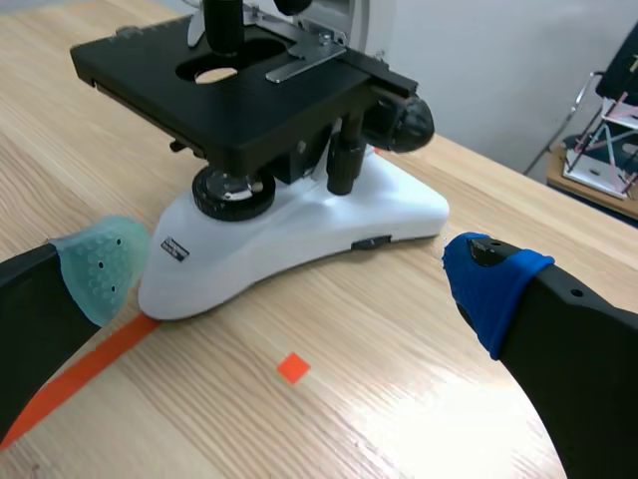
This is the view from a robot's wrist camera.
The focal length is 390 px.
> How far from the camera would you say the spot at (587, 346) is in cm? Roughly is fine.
7
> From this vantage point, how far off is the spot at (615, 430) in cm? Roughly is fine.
7
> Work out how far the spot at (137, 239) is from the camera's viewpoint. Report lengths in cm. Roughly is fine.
11
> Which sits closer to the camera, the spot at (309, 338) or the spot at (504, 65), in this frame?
spot at (309, 338)
